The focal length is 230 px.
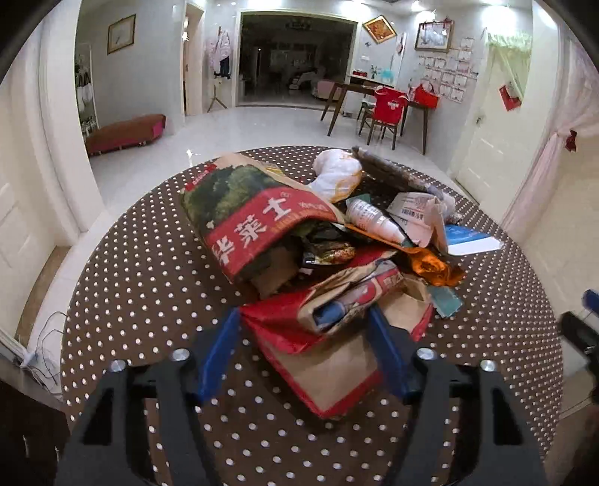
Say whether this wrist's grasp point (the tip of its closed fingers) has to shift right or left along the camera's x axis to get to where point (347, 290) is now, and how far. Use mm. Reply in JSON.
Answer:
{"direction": "right", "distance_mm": 24}

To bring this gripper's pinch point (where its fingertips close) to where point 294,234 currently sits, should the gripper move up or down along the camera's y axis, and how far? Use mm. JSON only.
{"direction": "up", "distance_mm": 44}

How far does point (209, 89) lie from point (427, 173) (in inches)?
150.08

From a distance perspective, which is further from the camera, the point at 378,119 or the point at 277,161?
the point at 378,119

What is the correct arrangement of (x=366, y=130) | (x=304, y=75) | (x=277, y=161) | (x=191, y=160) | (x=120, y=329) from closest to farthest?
(x=120, y=329), (x=277, y=161), (x=191, y=160), (x=366, y=130), (x=304, y=75)

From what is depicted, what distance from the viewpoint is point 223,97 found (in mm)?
3423

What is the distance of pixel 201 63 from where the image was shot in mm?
2579

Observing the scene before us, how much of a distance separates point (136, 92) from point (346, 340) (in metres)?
3.497

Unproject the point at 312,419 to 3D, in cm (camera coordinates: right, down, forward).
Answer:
(0.6, 9.7, 10.5)

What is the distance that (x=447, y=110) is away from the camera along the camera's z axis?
213.9 cm

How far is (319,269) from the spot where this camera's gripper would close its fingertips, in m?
0.028

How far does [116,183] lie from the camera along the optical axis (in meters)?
1.559

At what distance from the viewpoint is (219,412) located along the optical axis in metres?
0.102

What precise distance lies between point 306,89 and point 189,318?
223.23 inches

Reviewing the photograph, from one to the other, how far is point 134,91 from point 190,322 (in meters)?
3.430

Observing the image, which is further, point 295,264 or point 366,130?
point 366,130

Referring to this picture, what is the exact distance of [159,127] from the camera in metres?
2.199

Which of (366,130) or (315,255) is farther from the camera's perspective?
(366,130)

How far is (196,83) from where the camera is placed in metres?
2.812

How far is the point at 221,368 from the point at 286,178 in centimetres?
13.4

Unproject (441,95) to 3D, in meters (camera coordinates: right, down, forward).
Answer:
(1.898, -2.088, 2.168)

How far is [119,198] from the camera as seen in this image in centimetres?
140.0

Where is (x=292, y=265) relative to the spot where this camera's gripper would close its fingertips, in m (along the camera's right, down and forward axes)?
(-0.005, -0.025, 0.016)

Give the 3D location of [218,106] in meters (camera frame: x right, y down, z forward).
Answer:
(-1.540, -2.689, 3.516)

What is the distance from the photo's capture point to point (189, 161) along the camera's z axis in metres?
1.871

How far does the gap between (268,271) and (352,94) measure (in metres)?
4.437

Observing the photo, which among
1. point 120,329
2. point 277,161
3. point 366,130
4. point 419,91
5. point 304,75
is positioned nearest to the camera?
point 120,329
